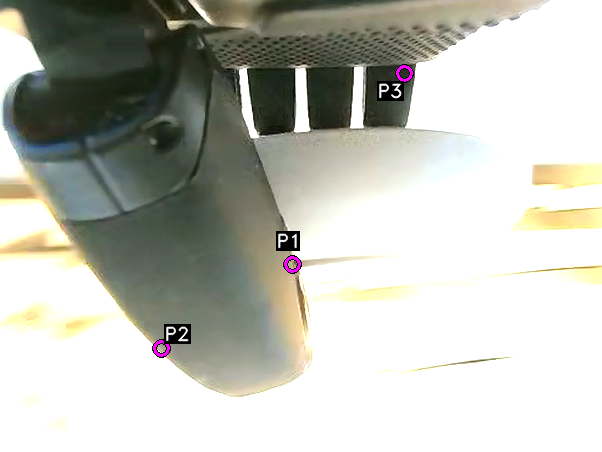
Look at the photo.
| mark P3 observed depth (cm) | 11.0 |
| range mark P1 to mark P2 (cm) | 3.3 |
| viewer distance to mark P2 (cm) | 7.8 |
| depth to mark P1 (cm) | 8.4 |
